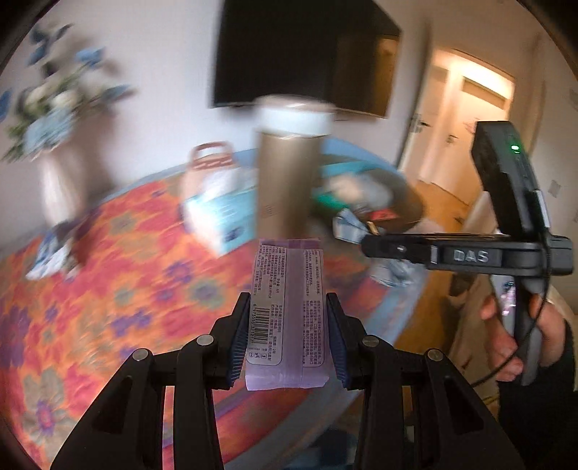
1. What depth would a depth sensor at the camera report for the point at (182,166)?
approx. 49.9 centimetres
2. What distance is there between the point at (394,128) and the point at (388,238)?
approx. 161.4 centimetres
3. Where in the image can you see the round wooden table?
not in frame
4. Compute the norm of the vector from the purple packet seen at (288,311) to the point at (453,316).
approx. 163.6 centimetres
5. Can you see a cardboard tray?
no
